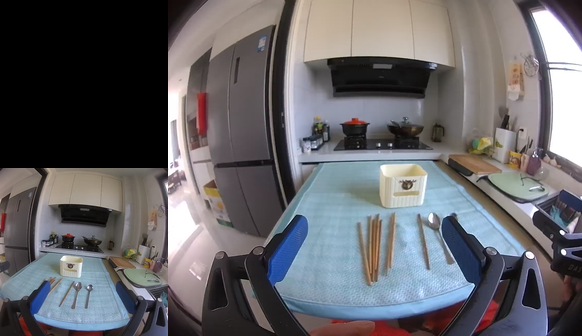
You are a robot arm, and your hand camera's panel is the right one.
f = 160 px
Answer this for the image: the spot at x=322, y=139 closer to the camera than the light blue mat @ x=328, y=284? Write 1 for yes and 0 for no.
0
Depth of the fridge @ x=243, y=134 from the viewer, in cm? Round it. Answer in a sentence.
From where the picture was taken, the fridge @ x=243, y=134 is about 88 cm away.
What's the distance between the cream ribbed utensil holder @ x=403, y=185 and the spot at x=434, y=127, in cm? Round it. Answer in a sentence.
distance from the cream ribbed utensil holder @ x=403, y=185 to the spot at x=434, y=127 is roughly 119 cm
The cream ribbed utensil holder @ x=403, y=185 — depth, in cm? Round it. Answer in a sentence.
The cream ribbed utensil holder @ x=403, y=185 appears at a camera distance of 54 cm.
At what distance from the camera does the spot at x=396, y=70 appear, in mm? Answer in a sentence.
The estimated depth of the spot at x=396, y=70 from the camera is 1189 mm.
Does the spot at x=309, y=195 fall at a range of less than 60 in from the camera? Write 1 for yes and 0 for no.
1
